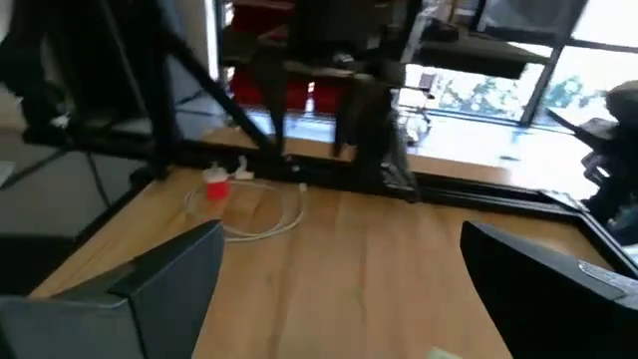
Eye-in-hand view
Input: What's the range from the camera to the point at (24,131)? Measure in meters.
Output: Approximately 0.588m
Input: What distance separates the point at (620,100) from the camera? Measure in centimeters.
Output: Approximately 105.0cm
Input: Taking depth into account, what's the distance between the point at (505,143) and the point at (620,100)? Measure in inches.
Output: Approximately 68.0in
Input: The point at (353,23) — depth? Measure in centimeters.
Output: Approximately 25.1cm
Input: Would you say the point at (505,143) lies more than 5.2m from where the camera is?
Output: No
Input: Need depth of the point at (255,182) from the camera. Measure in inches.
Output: Approximately 22.0in
